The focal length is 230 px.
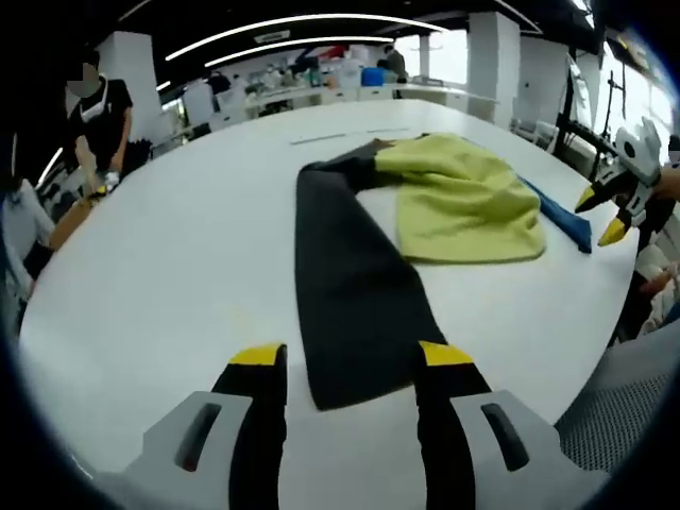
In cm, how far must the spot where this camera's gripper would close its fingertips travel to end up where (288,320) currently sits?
5.0

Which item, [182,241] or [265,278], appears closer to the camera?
[265,278]

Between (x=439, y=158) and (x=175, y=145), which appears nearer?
(x=439, y=158)

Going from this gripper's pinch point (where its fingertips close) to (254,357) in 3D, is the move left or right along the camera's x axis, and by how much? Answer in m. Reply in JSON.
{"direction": "left", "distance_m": 0.041}

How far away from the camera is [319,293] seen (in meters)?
0.168

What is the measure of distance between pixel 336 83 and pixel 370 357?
2.579 m

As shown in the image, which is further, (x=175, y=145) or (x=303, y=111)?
(x=175, y=145)

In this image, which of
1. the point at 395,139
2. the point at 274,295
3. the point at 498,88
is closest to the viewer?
the point at 274,295

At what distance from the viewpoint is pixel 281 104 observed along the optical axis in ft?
12.687

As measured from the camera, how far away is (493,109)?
261.1 cm

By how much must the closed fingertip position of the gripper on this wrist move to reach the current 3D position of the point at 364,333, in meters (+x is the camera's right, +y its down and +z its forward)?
(0.013, 0.004, 0.019)

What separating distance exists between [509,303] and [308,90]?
273.5cm

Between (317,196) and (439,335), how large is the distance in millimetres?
187

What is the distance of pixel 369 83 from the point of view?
2.046 m

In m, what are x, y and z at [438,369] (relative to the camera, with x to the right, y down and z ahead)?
(0.040, 0.052, 0.084)

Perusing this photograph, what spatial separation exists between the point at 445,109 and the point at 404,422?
1.052 m

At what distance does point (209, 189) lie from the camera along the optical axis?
332mm

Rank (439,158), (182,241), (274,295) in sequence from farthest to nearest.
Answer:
1. (439,158)
2. (182,241)
3. (274,295)

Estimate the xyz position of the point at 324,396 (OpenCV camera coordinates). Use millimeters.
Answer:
(-14, 87, 113)

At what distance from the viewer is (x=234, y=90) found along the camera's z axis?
1.612 meters

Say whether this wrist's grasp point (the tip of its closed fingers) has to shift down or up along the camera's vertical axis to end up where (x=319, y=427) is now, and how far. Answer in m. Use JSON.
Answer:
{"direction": "down", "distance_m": 0.051}

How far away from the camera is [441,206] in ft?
0.751

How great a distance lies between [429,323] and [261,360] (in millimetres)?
110

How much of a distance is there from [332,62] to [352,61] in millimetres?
3408

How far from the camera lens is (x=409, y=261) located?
0.184 meters

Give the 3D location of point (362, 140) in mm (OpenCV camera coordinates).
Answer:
(29, -227, 427)

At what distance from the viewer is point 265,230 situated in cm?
23.1
